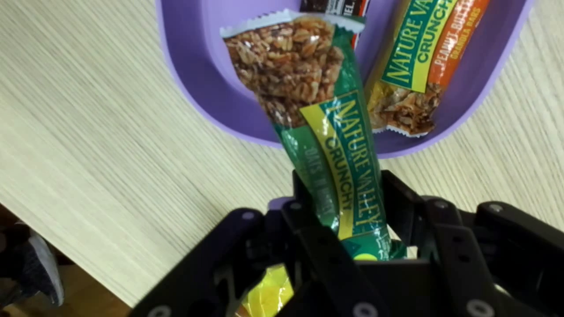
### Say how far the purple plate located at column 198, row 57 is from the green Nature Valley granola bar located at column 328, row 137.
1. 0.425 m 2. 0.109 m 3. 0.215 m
2

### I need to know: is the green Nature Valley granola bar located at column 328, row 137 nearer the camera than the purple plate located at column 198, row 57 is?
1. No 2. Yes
2

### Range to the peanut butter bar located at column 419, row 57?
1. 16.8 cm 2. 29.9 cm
1

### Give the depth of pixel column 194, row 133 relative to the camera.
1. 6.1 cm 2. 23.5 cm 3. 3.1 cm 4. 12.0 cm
2

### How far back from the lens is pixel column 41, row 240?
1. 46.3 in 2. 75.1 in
1

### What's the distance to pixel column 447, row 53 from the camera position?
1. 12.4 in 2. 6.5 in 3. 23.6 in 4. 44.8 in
2

